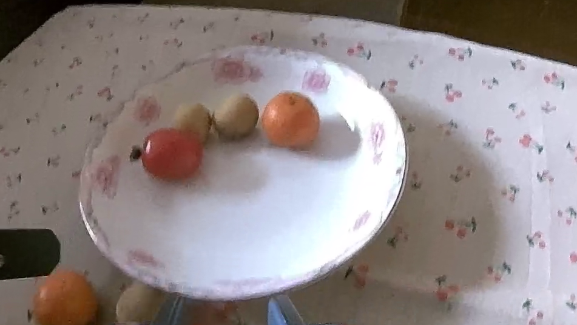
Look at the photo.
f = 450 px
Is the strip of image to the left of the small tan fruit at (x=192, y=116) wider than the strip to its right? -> no
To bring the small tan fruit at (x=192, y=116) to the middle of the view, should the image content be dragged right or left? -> right
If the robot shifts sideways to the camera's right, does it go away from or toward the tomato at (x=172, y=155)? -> away from
